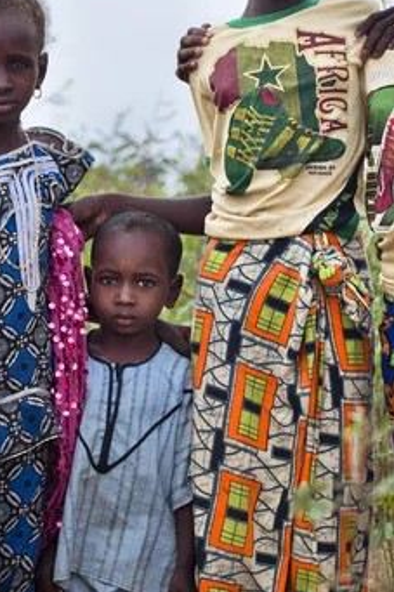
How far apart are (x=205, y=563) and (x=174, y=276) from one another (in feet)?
2.30

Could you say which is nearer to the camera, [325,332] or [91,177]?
[325,332]

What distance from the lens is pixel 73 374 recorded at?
3065mm

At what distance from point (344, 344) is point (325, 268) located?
0.63ft

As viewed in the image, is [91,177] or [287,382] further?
[91,177]

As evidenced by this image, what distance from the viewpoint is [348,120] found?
3.02 m

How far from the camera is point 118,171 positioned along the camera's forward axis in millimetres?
8991

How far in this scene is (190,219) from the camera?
10.8 feet

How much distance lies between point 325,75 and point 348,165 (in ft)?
0.70

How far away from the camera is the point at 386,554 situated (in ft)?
15.1

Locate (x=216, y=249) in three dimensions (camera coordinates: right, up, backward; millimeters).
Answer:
(45, 110, -3089)

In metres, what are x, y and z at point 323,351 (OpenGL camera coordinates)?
(0.29, -0.13, -3.01)

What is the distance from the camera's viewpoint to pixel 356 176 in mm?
3085

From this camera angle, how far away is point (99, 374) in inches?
123

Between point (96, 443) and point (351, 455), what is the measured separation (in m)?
0.59

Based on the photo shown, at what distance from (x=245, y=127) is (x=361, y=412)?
2.33 ft

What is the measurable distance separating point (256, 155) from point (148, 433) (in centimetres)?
69

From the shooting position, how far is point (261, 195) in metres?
3.03

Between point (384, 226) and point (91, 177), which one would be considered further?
point (91, 177)

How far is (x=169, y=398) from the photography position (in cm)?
312

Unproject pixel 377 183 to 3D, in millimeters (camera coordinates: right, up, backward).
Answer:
(405, 253, -2946)
